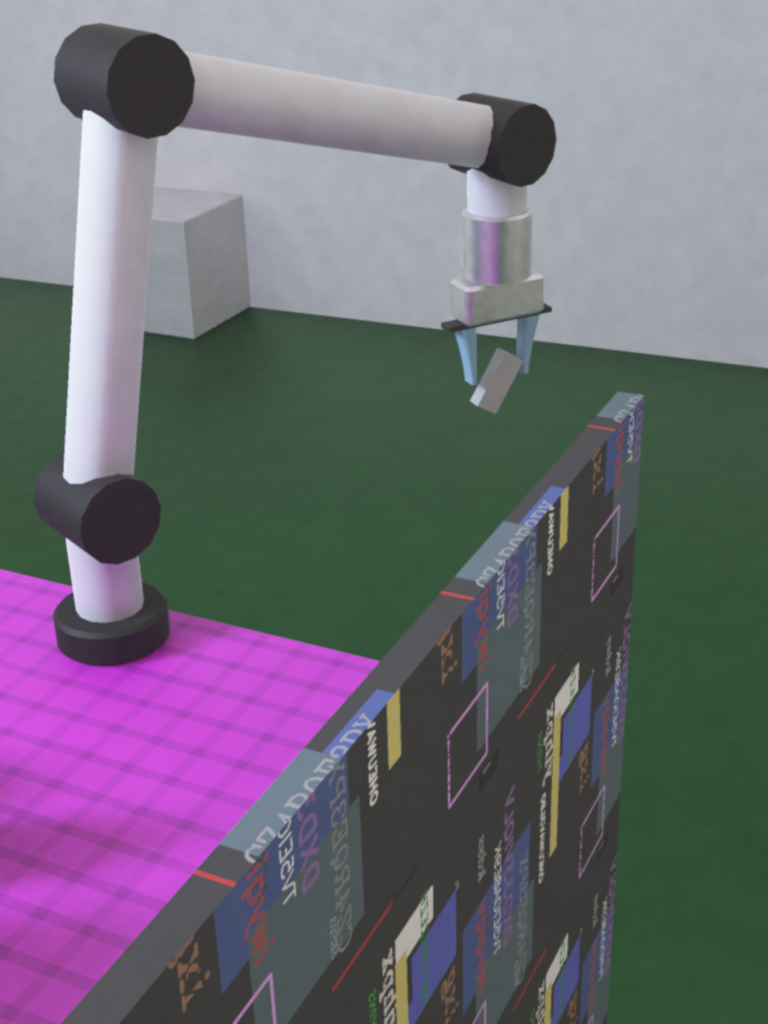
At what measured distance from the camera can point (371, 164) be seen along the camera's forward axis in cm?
383.6

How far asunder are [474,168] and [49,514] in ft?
1.76

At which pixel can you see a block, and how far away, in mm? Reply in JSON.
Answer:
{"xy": [496, 380], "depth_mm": 1517}

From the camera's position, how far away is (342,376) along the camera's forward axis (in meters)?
3.66

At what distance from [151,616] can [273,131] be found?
0.44 metres

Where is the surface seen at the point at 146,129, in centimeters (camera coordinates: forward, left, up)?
(111.3, 18.6, 29.9)

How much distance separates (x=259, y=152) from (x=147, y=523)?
2900 mm

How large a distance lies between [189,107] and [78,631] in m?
0.46

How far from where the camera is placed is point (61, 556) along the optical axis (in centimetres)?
282.7

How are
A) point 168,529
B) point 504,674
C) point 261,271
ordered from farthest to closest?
point 261,271, point 168,529, point 504,674

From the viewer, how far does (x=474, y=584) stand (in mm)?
813

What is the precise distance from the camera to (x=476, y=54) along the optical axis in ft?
11.78

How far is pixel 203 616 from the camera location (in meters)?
2.60

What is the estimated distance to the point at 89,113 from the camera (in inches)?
44.15

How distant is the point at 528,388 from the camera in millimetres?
3553

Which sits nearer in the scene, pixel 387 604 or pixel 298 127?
pixel 298 127

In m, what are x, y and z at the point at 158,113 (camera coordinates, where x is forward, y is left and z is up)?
(1.115, 0.177, 0.312)

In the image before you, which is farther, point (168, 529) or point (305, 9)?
point (305, 9)
